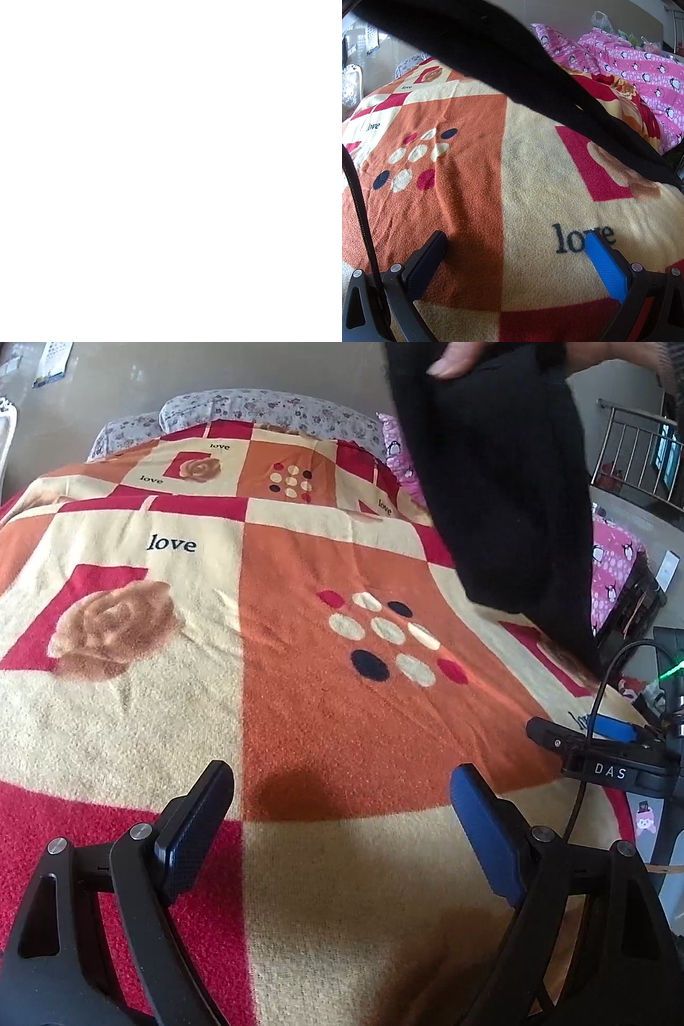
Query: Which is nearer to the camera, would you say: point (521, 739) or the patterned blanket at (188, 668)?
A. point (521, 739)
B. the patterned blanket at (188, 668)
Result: B
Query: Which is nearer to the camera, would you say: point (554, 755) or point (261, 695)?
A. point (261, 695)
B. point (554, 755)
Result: A
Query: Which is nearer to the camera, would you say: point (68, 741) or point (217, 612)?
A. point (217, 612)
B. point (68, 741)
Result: B
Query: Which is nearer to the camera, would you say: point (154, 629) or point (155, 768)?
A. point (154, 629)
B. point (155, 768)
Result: B
